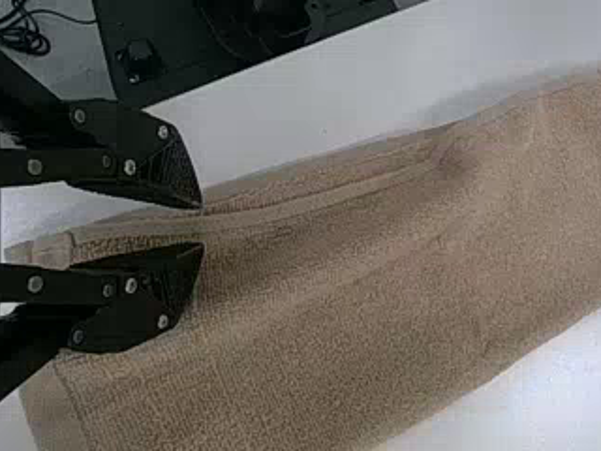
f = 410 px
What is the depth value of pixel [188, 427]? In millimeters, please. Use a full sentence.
Along the camera's viewing axis, pixel [188, 427] is 215 mm out.

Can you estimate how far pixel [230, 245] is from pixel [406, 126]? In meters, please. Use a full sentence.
A straight line from pixel [406, 126] to pixel [230, 245] would be 0.14 m long.

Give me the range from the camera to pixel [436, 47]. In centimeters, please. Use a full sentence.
Looking through the camera, pixel [436, 47] is about 29 cm away.

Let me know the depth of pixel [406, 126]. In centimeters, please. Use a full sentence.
Pixel [406, 126] sits 27 cm from the camera.

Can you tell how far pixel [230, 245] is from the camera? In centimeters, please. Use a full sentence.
In camera coordinates, pixel [230, 245] has a depth of 24 cm.

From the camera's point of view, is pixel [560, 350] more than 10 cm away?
yes

